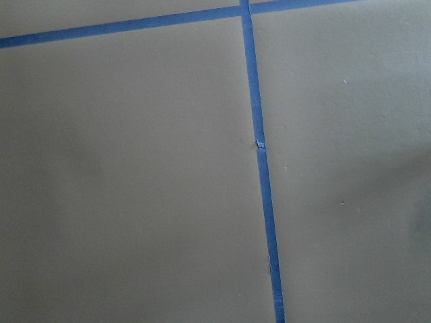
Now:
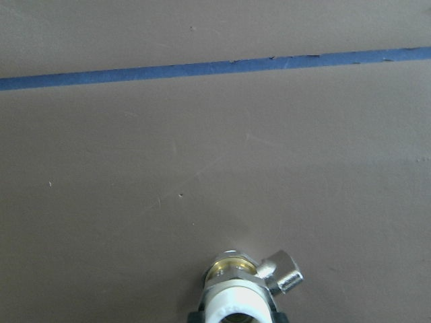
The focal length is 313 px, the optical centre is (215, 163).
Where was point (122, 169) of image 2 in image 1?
[399, 66]
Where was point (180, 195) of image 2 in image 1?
out of view
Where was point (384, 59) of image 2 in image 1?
out of view
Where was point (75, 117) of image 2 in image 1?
[361, 27]
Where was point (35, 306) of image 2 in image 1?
[337, 173]
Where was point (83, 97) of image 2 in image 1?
[367, 10]
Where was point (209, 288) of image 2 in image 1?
out of view
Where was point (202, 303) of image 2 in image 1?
out of view
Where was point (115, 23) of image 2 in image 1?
out of view
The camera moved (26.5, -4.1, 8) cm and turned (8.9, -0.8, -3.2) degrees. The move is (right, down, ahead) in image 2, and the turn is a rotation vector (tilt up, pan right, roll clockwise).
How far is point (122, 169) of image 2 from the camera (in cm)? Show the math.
Match in image 1: (399, 66)
Lens distortion: small
Corrected for the turn = (399, 66) rotated by (-8.9, 0.8, 3.2) degrees = (403, 127)
Disparity in x = 403 - 122 = 281 px
Pixels from centre = 403 - 215 = 188 px
Depth = (focal length * move right - pixels from centre * move ahead) / disparity = (313 * 26.5 - 188 * 8) / 281 = (8294.5 - 1504) / 281 = 6790.5 / 281 = 24.2 cm
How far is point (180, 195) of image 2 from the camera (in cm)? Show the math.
Match in image 1: out of view, so can't triangulate
Depth by eye ~ 24.0 cm
